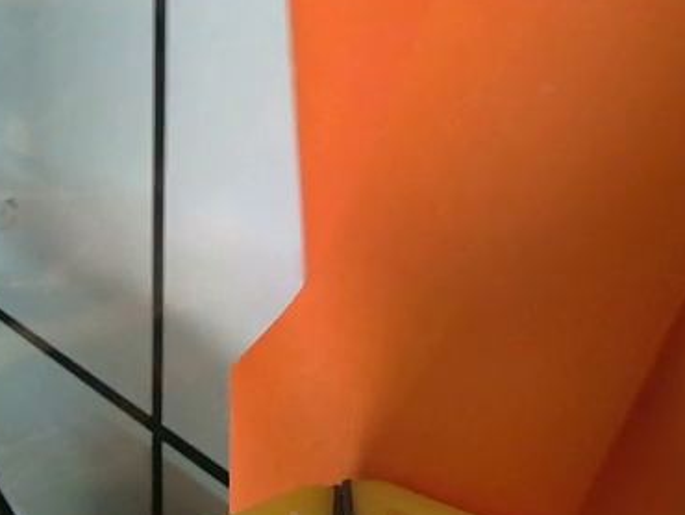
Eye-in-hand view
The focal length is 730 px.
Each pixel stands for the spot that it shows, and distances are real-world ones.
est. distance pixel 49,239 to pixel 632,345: 5.4 in
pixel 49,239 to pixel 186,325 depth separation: 1.2 in
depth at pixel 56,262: 6.7 in
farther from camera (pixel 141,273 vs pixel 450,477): pixel 141,273
